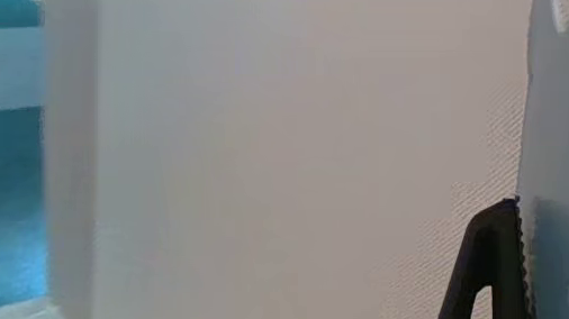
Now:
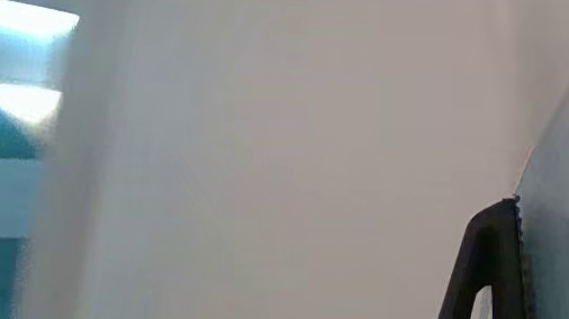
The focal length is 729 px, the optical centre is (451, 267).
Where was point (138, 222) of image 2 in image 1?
[134, 72]
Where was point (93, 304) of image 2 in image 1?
[108, 158]
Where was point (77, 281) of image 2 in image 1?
[91, 138]
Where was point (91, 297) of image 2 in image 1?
[105, 151]
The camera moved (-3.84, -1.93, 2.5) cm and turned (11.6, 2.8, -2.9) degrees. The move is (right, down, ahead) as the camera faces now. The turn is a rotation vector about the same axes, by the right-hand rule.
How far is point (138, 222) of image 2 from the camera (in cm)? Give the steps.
Same point in image 1: (134, 72)
Lens distortion: small
Corrected for the turn = (134, 72) rotated by (-11.6, -2.8, 2.9) degrees = (109, 205)
Parallax in x = 109 - 138 = -29 px
Pixels from centre = 109 - 451 = -342 px
Depth = (focal length * move right - pixels from centre * move ahead) / parallax = (729 * (-3.84) - (-342) * 2.5) / (-29) = (-2799.36 - (-855)) / (-29) = -1944.36 / (-29) = 67.0 cm
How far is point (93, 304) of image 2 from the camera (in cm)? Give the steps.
Same point in image 1: (108, 158)
Lens distortion: small
Corrected for the turn = (108, 158) rotated by (-11.6, -2.8, 2.9) degrees = (70, 287)
Parallax in x = 70 - 93 = -23 px
Pixels from centre = 70 - 451 = -381 px
Depth = (focal length * move right - pixels from centre * move ahead) / parallax = (729 * (-3.84) - (-381) * 2.5) / (-23) = (-2799.36 - (-952.5)) / (-23) = -1846.86 / (-23) = 80.3 cm
